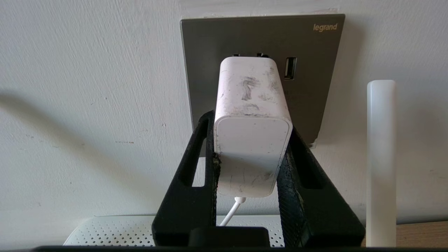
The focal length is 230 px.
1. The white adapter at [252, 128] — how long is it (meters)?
close to 0.072 meters
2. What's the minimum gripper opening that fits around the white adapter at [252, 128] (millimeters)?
It's about 31 millimeters across.
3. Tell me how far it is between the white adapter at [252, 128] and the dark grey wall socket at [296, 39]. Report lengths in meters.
Estimated: 0.064 meters.
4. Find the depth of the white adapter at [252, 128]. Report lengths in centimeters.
Roughly 9.0 centimeters.
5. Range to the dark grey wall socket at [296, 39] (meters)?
Maybe 0.122 meters.
